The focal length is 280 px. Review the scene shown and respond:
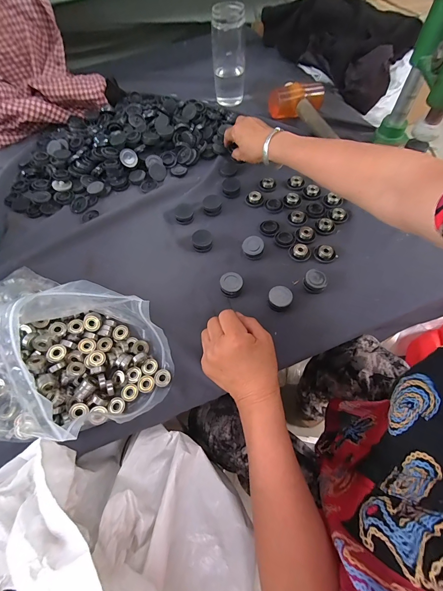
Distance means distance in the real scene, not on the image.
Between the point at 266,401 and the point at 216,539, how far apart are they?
159 mm

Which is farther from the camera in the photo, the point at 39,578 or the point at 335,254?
the point at 335,254

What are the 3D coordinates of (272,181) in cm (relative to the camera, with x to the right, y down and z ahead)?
(9.4, -21.0, 52.4)

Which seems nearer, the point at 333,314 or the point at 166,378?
the point at 166,378

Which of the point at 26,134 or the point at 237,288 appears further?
the point at 26,134

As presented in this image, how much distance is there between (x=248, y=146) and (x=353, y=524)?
534mm

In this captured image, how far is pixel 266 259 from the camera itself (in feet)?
1.459

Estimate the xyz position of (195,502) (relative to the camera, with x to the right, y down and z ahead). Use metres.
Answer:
(-0.030, 0.238, 0.314)

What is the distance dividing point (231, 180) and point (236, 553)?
21.13 inches

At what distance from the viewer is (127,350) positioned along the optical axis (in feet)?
1.221

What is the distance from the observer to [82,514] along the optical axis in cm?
28.5

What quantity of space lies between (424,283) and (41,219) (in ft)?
2.140

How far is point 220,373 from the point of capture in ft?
1.078

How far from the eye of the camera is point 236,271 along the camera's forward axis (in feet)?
1.423

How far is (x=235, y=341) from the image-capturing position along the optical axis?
310 millimetres

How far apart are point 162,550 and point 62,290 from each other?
26.7cm

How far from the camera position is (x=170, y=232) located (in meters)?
0.484

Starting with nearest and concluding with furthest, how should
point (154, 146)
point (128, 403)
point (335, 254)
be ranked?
point (128, 403), point (335, 254), point (154, 146)

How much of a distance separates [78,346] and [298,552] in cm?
32.2

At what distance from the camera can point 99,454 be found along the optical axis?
35.9 centimetres

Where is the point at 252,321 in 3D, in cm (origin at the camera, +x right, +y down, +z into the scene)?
(3.9, 3.3, 35.3)

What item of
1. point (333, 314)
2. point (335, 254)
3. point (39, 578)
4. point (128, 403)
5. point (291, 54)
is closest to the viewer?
point (39, 578)

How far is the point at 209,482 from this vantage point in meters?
0.325
